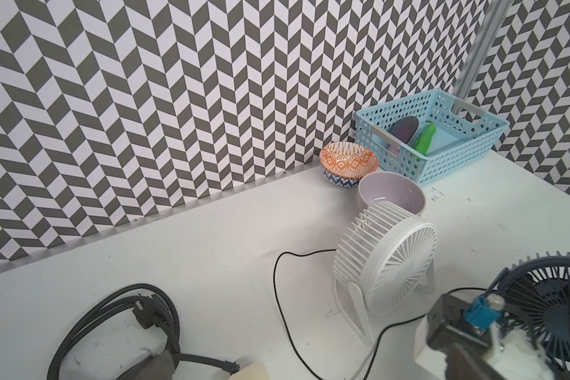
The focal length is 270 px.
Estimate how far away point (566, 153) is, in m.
0.588
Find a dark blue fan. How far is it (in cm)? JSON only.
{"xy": [550, 303], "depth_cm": 30.4}
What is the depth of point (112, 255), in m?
0.435
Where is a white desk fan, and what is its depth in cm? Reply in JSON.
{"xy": [387, 268], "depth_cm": 30.1}
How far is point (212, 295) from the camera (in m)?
0.392
